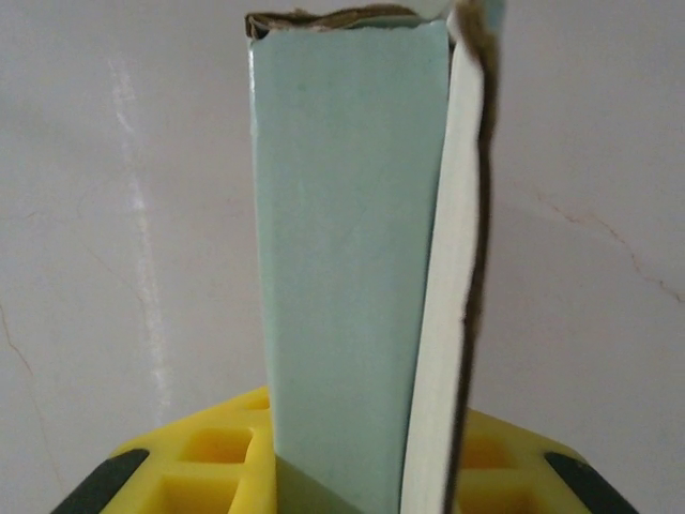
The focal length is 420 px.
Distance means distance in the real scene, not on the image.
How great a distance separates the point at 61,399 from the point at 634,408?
27.7 centimetres

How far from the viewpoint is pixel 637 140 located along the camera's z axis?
0.613 feet

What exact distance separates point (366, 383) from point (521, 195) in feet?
0.51

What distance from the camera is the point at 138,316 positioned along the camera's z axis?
19.7 centimetres

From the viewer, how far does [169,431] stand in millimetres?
71

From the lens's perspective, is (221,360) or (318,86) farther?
(221,360)

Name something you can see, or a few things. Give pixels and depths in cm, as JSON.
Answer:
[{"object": "box", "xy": [343, 213], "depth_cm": 5.9}]

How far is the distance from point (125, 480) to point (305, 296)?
0.116ft

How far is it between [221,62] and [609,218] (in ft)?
0.62

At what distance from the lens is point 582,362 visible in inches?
7.79

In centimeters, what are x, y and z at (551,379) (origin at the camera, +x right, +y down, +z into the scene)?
(10.1, 5.8, 19.9)

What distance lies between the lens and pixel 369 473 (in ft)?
0.21

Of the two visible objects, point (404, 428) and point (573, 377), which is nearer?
point (404, 428)

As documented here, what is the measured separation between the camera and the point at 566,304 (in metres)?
0.20

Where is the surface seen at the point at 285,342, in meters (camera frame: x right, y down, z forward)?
(-0.008, 0.013, 0.062)

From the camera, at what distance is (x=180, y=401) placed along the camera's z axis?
20.2 centimetres

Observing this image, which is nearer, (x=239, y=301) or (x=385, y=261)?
(x=385, y=261)

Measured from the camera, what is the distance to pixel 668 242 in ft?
0.63
